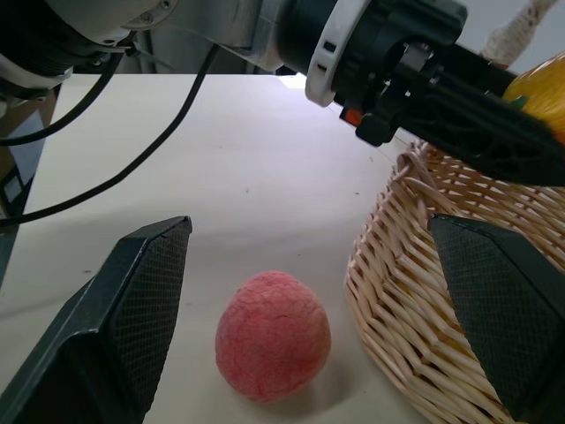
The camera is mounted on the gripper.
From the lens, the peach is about 6.3 inches away.
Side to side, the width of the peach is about 2.1 inches.
